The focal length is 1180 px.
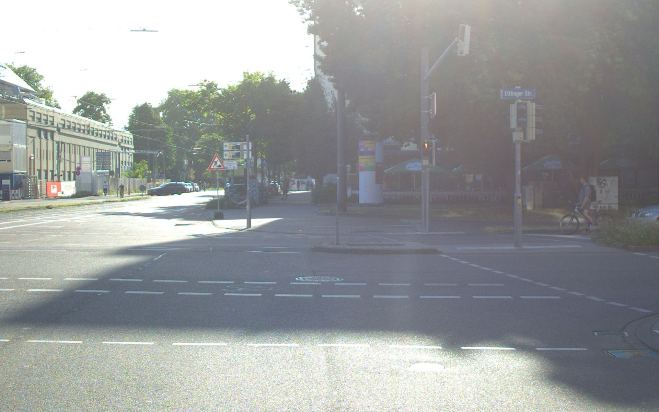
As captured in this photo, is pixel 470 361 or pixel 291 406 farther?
pixel 470 361

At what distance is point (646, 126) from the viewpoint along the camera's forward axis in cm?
4295

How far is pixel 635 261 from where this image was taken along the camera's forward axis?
22.3 m

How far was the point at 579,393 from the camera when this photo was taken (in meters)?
9.12

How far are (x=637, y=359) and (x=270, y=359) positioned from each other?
346 centimetres

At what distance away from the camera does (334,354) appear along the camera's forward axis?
36.4ft

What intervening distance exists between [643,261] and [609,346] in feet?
36.0

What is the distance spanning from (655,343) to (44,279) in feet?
32.8

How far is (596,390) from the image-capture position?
9.35 meters

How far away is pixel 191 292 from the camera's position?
16.8 m

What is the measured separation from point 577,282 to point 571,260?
154 inches

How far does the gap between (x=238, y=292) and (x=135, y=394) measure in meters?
8.02

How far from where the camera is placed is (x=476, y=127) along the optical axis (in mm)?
47335

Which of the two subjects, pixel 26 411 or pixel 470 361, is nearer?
pixel 26 411

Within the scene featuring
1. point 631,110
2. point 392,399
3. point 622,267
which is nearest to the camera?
point 392,399

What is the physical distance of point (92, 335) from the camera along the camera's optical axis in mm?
11995

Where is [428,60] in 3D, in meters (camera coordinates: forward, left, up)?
(45.70, -3.93, 5.46)

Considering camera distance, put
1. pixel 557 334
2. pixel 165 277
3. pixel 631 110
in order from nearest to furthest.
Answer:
pixel 557 334 → pixel 165 277 → pixel 631 110

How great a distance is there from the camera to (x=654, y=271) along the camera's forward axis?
20216 millimetres

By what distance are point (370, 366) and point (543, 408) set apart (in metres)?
2.07

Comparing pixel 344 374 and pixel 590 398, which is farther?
pixel 344 374

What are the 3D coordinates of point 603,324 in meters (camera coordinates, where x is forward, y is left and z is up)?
(13.71, -3.22, -1.42)

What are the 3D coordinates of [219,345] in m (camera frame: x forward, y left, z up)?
(11.44, 1.05, -1.39)
